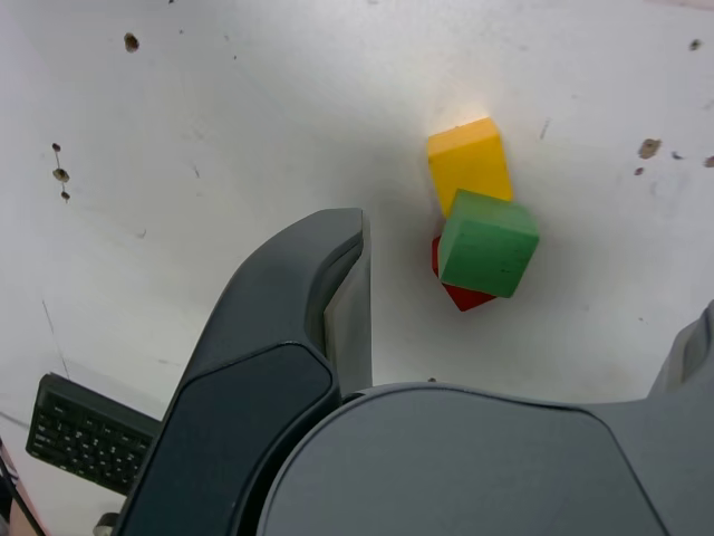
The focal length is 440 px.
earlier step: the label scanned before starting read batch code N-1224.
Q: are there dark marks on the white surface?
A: yes, there are several dark spots and scuffs on it.
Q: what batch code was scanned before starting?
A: the batch code was N-1224.
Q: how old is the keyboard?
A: can't tell from the photo.
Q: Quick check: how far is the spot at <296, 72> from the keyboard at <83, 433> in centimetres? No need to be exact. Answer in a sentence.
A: Between the spot at <296, 72> and the keyboard at <83, 433>, the distance is 43 cm.
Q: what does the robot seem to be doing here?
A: it looks like it's stacking or picking up coloured blocks.
